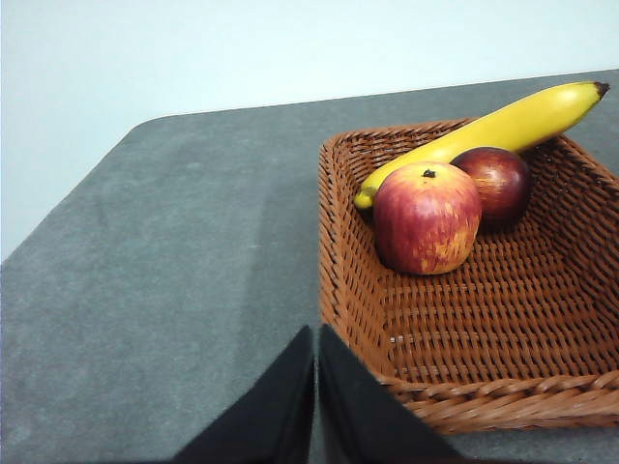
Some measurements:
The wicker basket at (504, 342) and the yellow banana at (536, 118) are 18 cm apart.
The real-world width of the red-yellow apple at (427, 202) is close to 7 cm.
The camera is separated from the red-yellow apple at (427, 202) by 26 cm.
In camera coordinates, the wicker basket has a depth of 25 cm.
